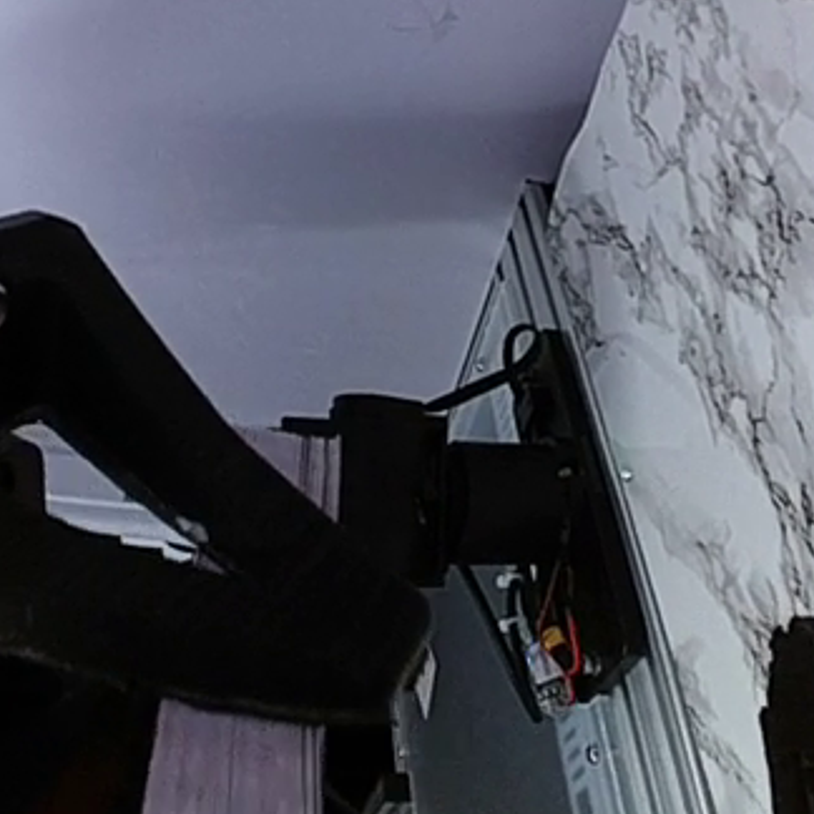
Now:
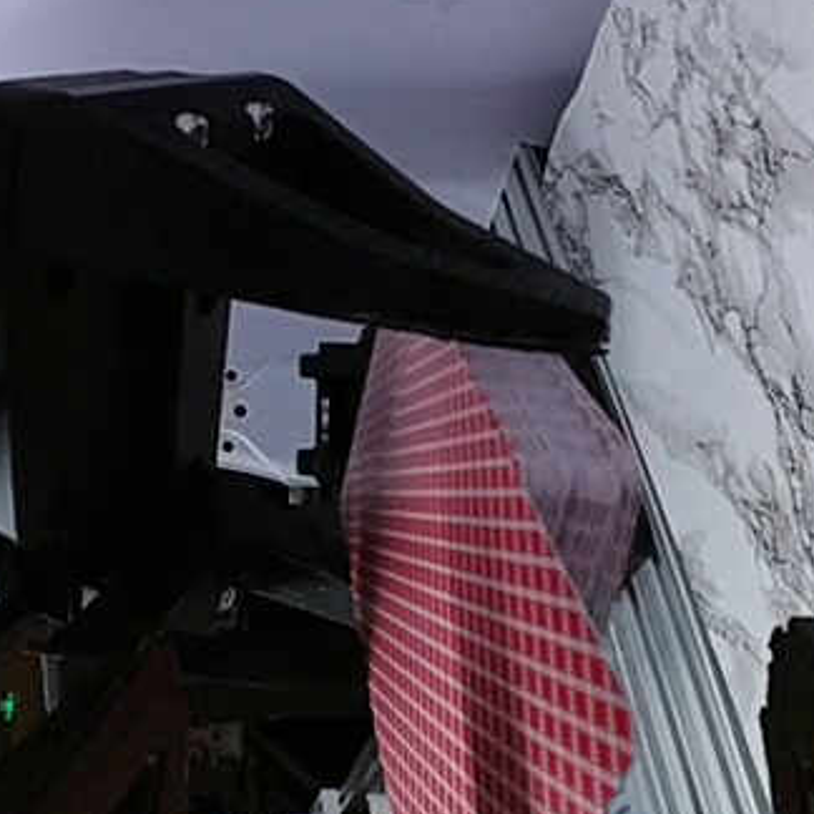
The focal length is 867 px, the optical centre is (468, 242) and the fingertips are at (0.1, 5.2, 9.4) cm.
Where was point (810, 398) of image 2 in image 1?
out of view
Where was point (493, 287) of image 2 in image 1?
[223, 628]
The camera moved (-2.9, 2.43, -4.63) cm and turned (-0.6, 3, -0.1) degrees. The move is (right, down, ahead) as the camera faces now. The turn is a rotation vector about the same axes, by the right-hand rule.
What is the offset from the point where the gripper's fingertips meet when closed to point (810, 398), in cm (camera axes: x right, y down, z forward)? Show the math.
Match in image 1: out of view, so can't triangulate
Depth ~ 29.6 cm
Right of the camera ~ 12.4 cm
Down from the camera ~ 5.7 cm
Offset = (right, down, depth) - fingertips = (12.4, 5.7, 29.6) - (0.1, 5.2, 9.4) = (12.3, 0.5, 20.2) cm
Would the fingertips close on that exact spot? no
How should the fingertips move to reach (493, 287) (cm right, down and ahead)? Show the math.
Match in image 1: (223, 628)
Lens distortion: significant, but it mostly cancels in the depth
With the camera's turn undone = (223, 628) rotated by (0.6, -3, 0.1) degrees = (174, 623)
Disparity in y = 623 - 287 = 336 px
Pixels from centre = 623 - 242 = 381 px
Depth = (focal length * move down - pixels from centre * move ahead) / disparity = (867 * 2.43 - 381 * (-4.63)) / 336 = (2106.81 - (-1764.03)) / 336 = 3870.84 / 336 = 11.5 cm
Right of the camera = (x - centre x) * depth / focal length = (493 - 468) * 11.5 / 867 = 0.3 cm
Down from the camera = (y - centre y) * depth / focal length = (287 - 242) * 11.5 / 867 = 0.6 cm
Offset = (right, down, depth) - fingertips = (0.3, 0.6, 11.5) - (0.1, 5.2, 9.4) = (0.2, -4.6, 2.1) cm
Would the fingertips close on that exact spot? no
